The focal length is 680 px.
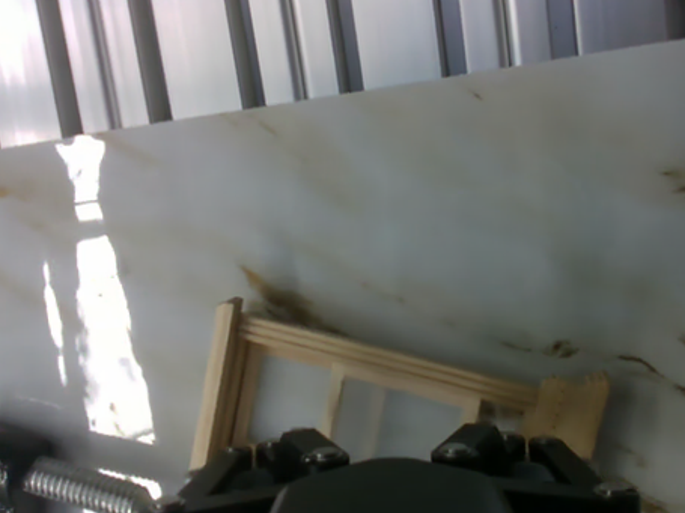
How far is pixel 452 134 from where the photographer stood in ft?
0.82

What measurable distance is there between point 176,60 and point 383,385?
15.2 centimetres

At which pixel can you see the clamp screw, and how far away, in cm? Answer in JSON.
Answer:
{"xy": [59, 482], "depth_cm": 29.5}

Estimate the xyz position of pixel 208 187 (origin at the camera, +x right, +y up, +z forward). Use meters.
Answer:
(-0.053, 0.028, 0.278)

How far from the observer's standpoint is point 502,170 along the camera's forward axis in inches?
9.76

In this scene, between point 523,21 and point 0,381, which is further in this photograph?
point 0,381

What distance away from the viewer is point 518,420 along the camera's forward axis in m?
0.26

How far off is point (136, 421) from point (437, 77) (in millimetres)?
192

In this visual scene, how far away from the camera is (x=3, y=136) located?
0.30 metres

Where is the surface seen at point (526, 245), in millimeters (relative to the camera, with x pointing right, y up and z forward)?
(69, 4, 250)

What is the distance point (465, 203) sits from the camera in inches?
9.97

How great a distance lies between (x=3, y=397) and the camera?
0.32 meters

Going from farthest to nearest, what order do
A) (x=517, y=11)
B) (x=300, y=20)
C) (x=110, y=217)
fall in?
(x=110, y=217), (x=300, y=20), (x=517, y=11)

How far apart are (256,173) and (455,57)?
0.292ft

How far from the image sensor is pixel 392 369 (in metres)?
0.26

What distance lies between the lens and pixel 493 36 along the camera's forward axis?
244 millimetres

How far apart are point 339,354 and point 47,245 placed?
0.14 m

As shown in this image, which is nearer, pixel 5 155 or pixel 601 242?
pixel 601 242
